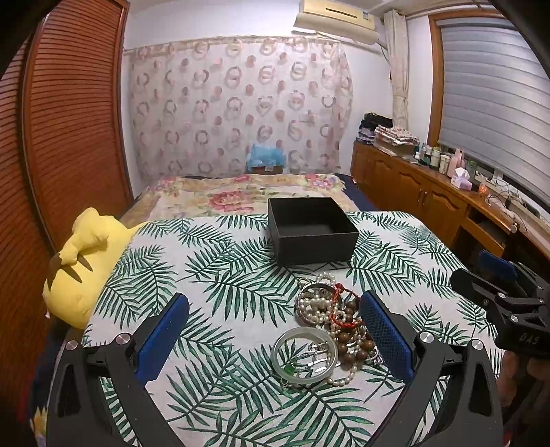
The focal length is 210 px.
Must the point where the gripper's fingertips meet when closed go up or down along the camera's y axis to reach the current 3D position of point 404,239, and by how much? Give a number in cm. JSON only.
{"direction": "up", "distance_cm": 2.4}

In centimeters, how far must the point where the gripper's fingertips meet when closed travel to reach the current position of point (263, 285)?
16.8

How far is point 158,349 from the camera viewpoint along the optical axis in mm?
70

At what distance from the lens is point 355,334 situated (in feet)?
0.697

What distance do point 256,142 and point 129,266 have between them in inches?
77.70

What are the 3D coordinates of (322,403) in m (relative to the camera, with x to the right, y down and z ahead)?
(0.047, 0.169, 0.157)

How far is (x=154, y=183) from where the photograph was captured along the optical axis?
1.316 m

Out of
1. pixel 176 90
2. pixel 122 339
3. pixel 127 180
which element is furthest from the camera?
pixel 176 90

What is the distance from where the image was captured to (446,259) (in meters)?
0.338

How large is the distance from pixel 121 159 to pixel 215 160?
1.115 meters

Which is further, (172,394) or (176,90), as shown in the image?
(176,90)

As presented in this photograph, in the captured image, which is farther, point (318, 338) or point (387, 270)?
point (387, 270)

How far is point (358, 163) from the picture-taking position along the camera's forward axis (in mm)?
2122

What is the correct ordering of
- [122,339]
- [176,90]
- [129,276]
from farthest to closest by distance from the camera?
1. [176,90]
2. [129,276]
3. [122,339]

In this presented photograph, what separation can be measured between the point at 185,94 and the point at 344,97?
162.1 cm

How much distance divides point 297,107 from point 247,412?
88.53 inches

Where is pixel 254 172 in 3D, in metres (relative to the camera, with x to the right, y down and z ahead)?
(-0.196, -0.582, 1.945)

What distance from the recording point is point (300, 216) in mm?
417

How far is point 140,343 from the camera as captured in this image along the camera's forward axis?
0.063 meters

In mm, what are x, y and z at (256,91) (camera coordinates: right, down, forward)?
(-174, -1390, 1715)

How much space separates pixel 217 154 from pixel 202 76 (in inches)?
33.47

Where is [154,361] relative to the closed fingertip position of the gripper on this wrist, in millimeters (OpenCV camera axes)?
(-49, 17, -66)

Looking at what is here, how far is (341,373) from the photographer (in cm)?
18.5

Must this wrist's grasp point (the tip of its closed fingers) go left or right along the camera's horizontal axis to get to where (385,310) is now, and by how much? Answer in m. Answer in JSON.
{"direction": "right", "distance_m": 0.053}

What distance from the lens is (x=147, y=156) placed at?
184.0 centimetres

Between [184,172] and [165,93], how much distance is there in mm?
894

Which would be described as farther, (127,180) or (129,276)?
(127,180)
